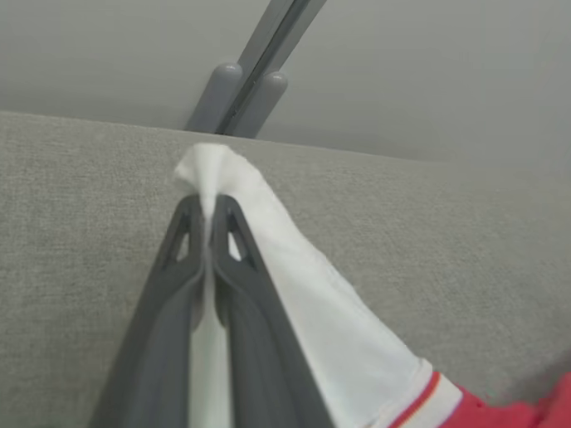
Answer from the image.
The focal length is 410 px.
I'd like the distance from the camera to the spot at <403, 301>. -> 23.8 cm
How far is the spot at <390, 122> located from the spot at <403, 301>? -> 50.9 cm
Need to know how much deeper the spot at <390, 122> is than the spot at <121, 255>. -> 52.1 cm
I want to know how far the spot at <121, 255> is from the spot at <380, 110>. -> 56.6 cm
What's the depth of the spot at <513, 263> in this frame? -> 31.7 cm
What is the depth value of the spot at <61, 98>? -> 46.2 cm
